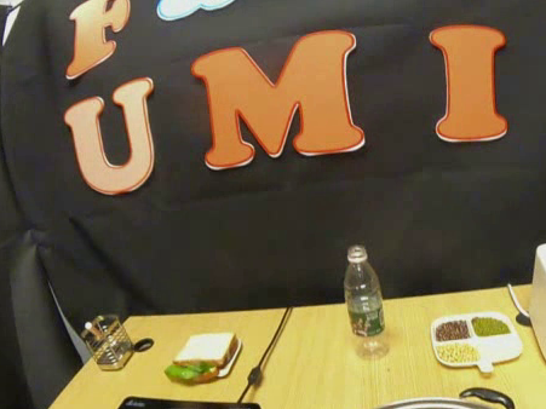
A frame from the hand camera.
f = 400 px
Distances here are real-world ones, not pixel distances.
Kindly provide the distance between pixel x=385, y=62 and pixel x=458, y=132.
roughly 22.0cm

How far is pixel x=279, y=344 from where the picture was taken?
roughly 70.6cm

What depth would a depth sensor at the camera report for pixel x=487, y=101?
roughly 67.2cm

quick check: pixel x=108, y=166 or pixel x=385, y=62 closer to cam?
pixel x=385, y=62

What's the range from the camera to pixel x=458, y=132?
roughly 70.4cm

distance from camera to pixel x=170, y=13?
roughly 79.8cm

I'd like to know the distance between pixel x=463, y=44 and pixel x=279, y=344.
roughly 76.8cm

